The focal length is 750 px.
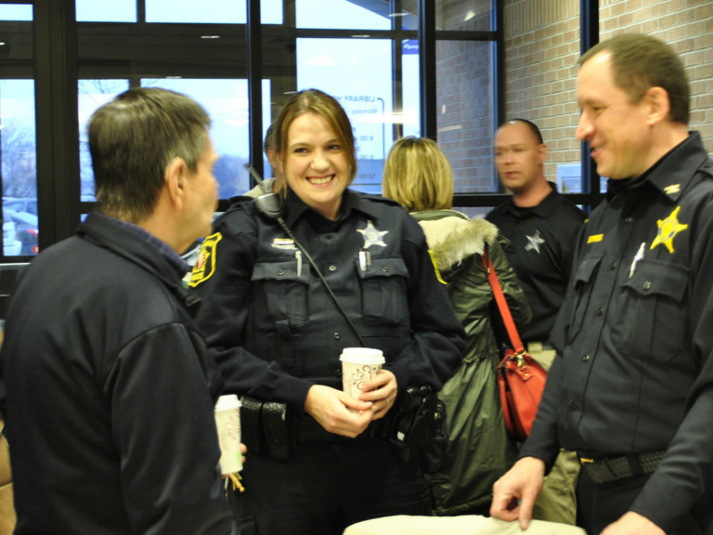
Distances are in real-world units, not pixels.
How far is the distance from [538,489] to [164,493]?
0.86 m

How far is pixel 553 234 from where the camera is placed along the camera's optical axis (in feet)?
10.8

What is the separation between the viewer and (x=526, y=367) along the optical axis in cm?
291

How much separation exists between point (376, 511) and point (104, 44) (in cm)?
274

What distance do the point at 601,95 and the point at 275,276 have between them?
0.88 meters

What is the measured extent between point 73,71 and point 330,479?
2489mm

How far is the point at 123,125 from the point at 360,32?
3323 millimetres

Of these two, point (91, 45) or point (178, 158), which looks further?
point (91, 45)

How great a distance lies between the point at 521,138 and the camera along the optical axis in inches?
138

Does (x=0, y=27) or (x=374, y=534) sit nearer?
(x=374, y=534)

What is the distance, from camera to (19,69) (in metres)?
3.46

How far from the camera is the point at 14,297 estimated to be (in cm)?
112

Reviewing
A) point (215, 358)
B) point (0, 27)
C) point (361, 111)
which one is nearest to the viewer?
point (215, 358)

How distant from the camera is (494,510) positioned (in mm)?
1480

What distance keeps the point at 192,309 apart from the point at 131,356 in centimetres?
20

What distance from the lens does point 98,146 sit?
1.15m

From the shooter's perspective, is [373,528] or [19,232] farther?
[19,232]

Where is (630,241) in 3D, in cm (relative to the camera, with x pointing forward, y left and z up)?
(156, -58, 6)

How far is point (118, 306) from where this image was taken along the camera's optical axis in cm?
104

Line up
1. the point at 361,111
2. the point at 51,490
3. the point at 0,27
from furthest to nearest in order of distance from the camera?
the point at 361,111 > the point at 0,27 > the point at 51,490

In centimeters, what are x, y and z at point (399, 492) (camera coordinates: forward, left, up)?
(187, -11, -56)

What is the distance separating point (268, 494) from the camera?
1.83 m

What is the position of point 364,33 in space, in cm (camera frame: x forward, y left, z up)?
(424, -5, 132)
